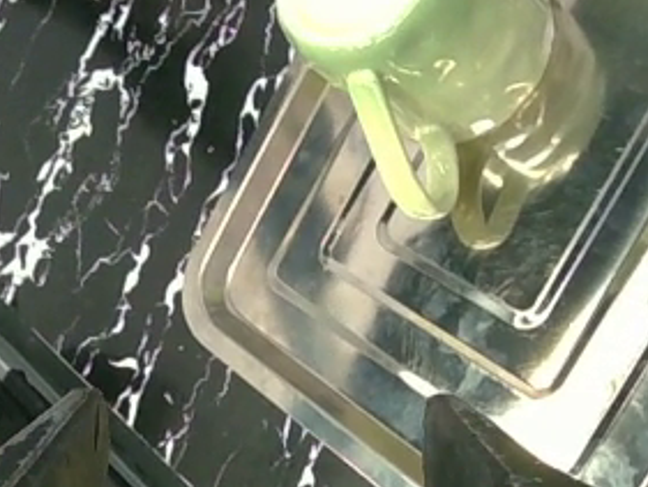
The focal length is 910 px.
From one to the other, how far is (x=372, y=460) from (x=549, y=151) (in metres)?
0.15

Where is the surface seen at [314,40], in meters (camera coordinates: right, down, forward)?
(-0.004, -0.075, 0.338)

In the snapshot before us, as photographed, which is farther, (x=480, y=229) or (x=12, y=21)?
(x=12, y=21)

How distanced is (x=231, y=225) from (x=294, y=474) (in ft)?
0.41

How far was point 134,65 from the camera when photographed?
1.748 ft

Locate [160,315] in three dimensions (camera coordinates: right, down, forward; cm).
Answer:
(-8.7, 3.8, 47.6)

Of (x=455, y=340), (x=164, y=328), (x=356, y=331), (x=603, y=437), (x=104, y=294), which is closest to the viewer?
(x=603, y=437)

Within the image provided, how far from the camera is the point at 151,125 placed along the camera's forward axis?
513 millimetres

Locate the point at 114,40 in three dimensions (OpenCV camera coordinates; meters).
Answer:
(-0.128, -0.123, 0.550)

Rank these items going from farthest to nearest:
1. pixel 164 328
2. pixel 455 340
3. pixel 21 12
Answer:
1. pixel 21 12
2. pixel 164 328
3. pixel 455 340

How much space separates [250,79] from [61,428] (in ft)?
1.23

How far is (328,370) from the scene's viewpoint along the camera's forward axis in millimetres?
406

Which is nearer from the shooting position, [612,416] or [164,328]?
[612,416]

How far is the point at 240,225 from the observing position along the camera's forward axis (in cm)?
45.0

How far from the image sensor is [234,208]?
448mm

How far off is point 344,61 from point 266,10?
0.17 metres

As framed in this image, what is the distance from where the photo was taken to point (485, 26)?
339 mm

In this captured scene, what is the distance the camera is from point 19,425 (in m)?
0.51

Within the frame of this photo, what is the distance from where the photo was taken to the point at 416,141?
0.39 m

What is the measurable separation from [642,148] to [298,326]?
168mm

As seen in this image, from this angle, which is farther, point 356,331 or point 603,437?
point 356,331

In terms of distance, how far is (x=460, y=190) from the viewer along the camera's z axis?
389 millimetres

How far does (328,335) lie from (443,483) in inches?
11.11
